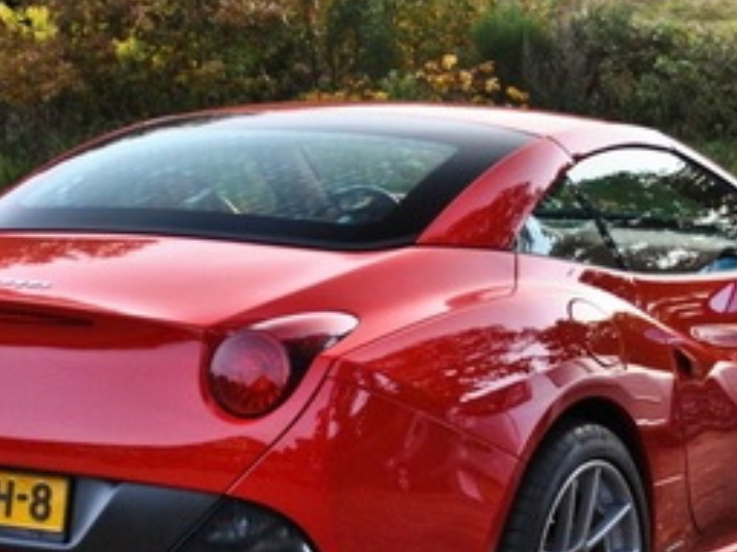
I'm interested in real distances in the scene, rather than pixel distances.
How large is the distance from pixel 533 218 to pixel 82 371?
1.27 metres

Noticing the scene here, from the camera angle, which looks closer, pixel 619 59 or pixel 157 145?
pixel 157 145

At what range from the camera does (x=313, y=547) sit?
4144mm

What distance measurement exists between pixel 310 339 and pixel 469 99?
13379 mm

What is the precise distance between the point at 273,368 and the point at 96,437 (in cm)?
38

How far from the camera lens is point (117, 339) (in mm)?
4258

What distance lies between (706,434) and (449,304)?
1091 mm

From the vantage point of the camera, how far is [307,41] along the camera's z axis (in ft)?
61.0

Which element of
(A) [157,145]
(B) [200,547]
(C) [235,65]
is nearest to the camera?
(B) [200,547]

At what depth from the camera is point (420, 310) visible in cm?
446

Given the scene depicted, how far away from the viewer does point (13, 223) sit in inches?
202

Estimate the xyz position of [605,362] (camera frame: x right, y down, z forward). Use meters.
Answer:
(0.54, 0.20, 4.83)

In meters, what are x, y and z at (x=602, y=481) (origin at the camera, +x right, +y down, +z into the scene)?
(0.53, 0.47, 4.84)

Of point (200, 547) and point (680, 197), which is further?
point (680, 197)

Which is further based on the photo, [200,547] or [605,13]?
[605,13]

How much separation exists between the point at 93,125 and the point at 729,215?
1313cm

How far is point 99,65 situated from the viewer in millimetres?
18209

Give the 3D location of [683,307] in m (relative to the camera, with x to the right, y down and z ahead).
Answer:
(0.79, 0.08, 5.35)

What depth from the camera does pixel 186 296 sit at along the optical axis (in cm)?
435

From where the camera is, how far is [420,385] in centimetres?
430

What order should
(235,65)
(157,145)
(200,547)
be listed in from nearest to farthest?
(200,547)
(157,145)
(235,65)

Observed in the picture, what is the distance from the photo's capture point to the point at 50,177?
540 cm

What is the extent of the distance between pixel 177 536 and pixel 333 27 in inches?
594
